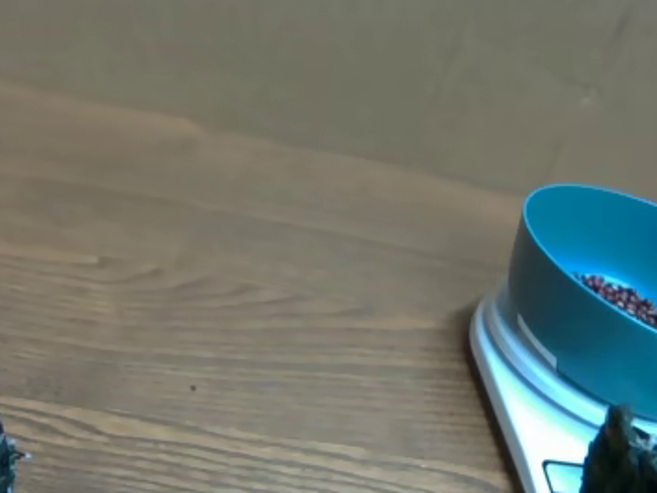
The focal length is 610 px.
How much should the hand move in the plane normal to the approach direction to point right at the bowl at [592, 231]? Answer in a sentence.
In gripper coordinates, pointing the fingers straight at the bowl at [592, 231] calls for a shift of 19.6 centimetres to the right and 10.7 centimetres down.
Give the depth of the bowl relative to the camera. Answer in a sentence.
It's about 41.4 centimetres away.
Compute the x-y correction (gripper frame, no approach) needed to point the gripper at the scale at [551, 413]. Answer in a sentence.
The in-plane displacement from the gripper axis to the scale at [551, 413] amounts to 13.4 centimetres to the right and 15.9 centimetres down.
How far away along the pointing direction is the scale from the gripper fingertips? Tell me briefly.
Roughly 18.1 centimetres.
